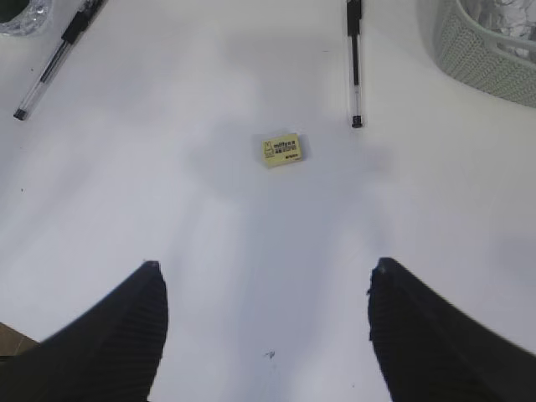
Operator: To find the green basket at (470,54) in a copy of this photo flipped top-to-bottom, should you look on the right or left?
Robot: right
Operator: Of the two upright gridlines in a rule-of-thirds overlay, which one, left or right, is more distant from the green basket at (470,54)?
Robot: left
